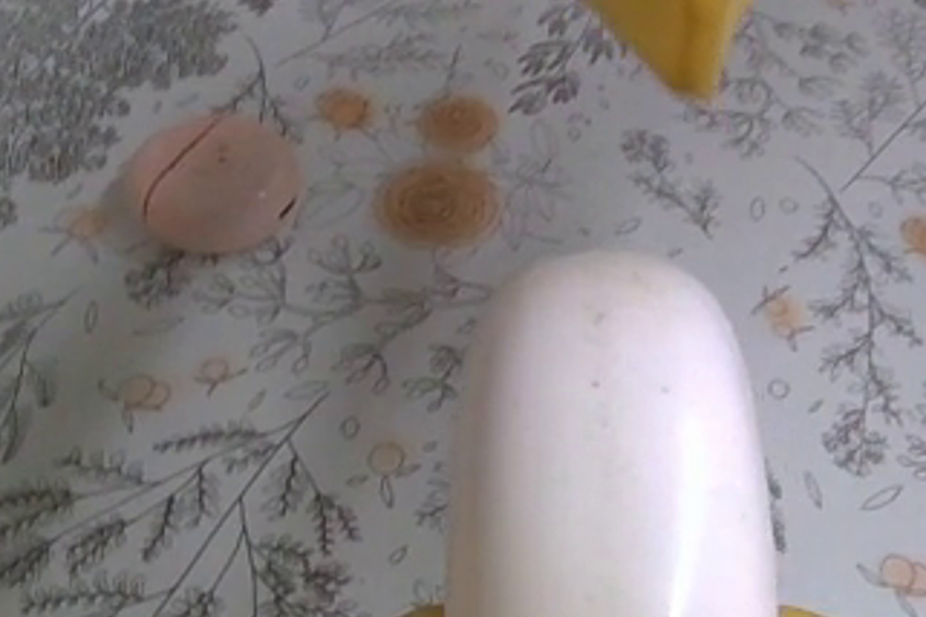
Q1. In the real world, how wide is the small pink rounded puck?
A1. About 46 millimeters.

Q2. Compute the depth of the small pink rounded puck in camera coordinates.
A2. About 325 millimeters.

